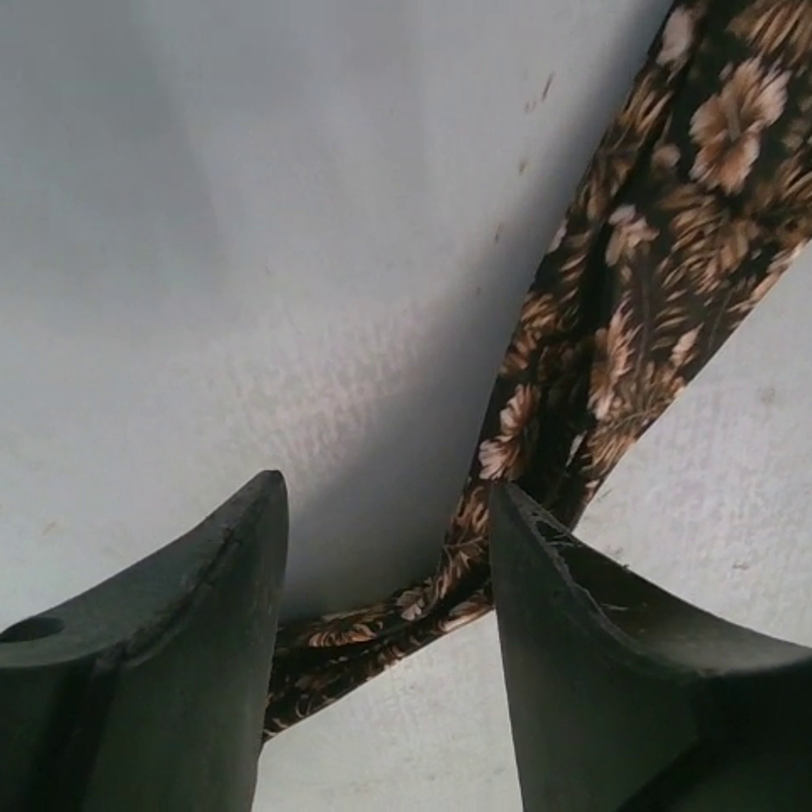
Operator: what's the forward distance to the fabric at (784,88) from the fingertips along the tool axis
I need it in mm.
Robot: 66
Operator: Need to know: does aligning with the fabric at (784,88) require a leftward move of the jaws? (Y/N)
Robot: N
